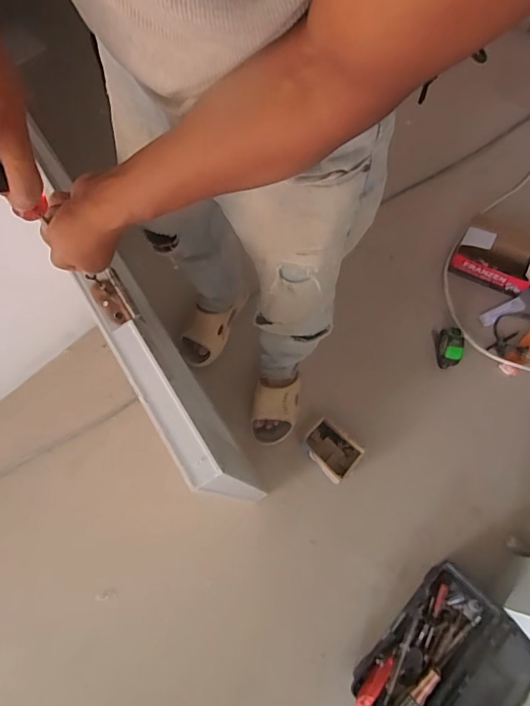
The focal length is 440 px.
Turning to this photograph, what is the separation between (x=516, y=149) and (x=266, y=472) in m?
1.092

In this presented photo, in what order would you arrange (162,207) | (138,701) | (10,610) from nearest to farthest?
(162,207), (138,701), (10,610)

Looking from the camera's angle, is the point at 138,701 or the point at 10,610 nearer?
the point at 138,701

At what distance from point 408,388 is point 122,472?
67.3 centimetres

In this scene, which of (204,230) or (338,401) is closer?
(204,230)

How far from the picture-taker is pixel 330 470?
913 mm

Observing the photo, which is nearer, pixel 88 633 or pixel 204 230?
pixel 204 230

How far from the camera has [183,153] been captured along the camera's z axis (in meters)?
0.317

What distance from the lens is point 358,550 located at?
0.914 m

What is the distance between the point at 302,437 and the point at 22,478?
61.7 centimetres

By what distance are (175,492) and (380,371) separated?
1.814 ft

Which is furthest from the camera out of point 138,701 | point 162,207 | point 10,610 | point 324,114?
point 10,610

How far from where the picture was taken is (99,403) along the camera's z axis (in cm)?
101.7

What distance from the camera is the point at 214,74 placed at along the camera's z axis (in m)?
0.288

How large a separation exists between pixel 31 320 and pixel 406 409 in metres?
0.844

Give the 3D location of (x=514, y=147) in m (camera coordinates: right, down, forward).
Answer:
(0.682, -0.563, 1.203)

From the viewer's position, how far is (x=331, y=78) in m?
0.249

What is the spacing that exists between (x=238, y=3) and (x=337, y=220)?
258 mm

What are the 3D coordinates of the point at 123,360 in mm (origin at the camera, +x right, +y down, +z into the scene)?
(-149, 8, 464)

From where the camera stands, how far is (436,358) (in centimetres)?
102.8

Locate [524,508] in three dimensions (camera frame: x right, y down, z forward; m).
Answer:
(0.520, 0.313, 0.881)

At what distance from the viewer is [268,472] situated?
0.980 meters

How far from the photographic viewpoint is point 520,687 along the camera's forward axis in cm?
79.6
